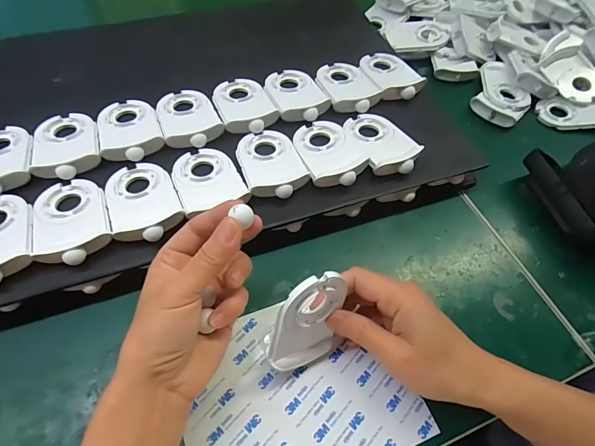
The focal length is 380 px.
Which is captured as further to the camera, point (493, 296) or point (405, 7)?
point (405, 7)

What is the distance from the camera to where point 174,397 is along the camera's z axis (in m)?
0.226

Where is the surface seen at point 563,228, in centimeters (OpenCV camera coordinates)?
(25.9, 0.5, 36.8)

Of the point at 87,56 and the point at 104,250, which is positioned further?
the point at 87,56

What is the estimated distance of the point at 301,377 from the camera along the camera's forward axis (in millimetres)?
294

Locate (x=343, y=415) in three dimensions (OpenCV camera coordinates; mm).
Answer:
(34, 143, 280)

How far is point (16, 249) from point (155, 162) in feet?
0.432

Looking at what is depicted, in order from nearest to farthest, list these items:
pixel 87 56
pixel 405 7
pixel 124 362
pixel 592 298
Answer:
pixel 124 362, pixel 592 298, pixel 87 56, pixel 405 7

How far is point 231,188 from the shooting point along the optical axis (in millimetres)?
341

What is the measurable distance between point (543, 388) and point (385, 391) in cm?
10.6

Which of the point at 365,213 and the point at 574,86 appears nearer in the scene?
the point at 365,213

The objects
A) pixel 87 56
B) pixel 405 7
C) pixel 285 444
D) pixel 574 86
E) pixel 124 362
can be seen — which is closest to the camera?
pixel 124 362

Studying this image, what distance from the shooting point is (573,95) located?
47.9 cm

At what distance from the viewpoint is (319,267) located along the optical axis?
352 millimetres

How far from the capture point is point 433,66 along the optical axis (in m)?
0.515

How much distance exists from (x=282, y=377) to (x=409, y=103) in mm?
332

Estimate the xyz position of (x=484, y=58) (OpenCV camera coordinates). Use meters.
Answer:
(0.262, -0.231, 0.528)

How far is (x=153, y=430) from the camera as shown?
0.216 metres

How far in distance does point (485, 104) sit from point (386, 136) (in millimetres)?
167

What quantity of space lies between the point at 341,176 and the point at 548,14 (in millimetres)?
475

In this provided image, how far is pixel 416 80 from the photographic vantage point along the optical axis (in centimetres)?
43.0

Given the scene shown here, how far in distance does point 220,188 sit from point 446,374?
0.232 meters

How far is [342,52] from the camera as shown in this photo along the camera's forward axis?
47.0 centimetres
